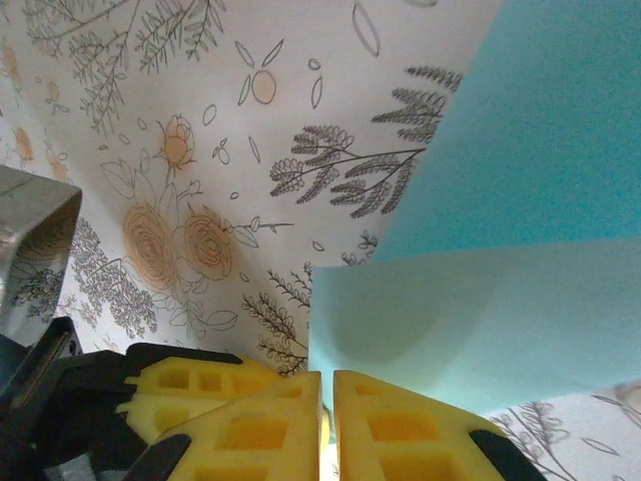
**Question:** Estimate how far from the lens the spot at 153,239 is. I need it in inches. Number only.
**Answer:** 6.7

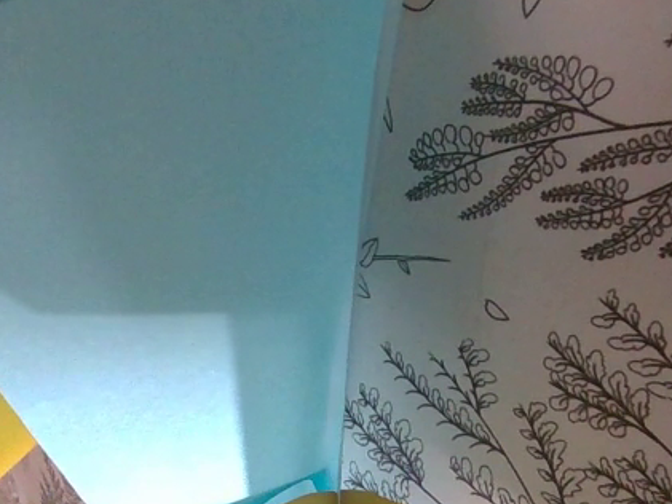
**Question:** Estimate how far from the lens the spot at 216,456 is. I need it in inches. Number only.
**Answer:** 4.5

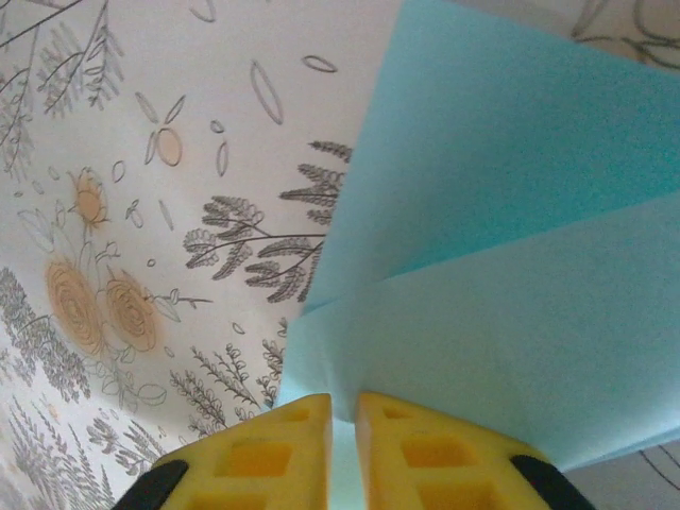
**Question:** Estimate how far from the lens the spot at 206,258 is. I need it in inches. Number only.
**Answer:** 4.2

